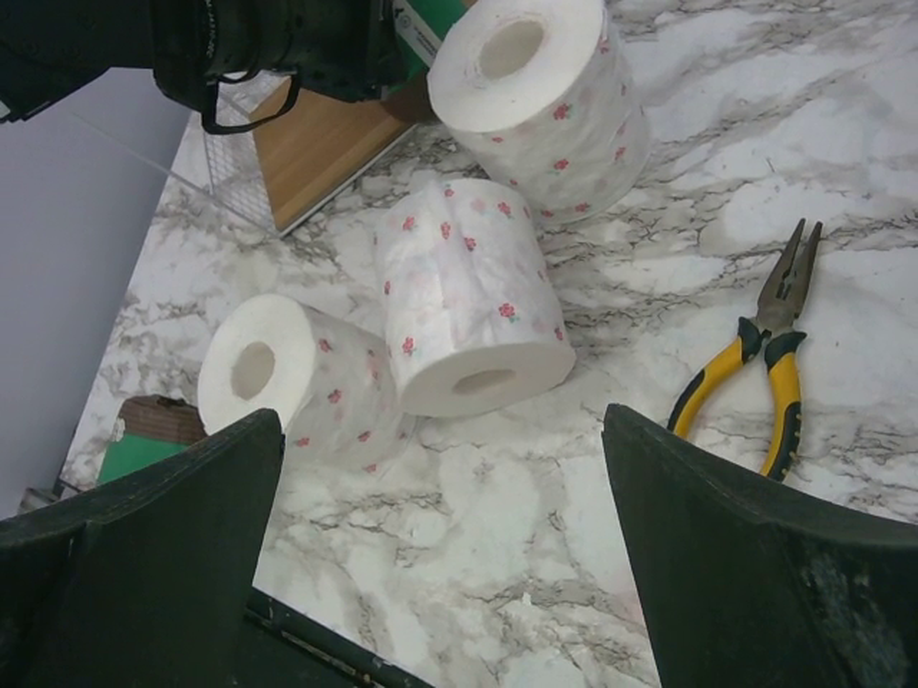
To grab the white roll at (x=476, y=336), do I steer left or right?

right

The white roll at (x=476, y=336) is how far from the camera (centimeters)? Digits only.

29.5

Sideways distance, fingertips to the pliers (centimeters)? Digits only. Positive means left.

-18.4

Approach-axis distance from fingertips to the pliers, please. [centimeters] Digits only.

13.8

